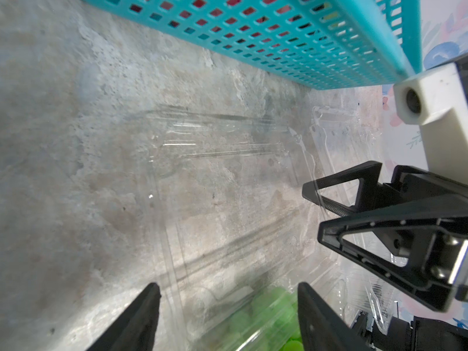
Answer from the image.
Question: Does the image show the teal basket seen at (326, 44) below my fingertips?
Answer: No.

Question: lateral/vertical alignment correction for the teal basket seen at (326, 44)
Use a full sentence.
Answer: To center the teal basket seen at (326, 44) on the tool axis, the gripper moves 3 inches right and 4 inches up.

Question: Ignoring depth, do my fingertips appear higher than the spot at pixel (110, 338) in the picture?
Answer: Yes.

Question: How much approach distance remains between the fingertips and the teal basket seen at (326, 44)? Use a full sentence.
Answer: The forward distance from the fingertips along the tool axis to the teal basket seen at (326, 44) is 4 inches.

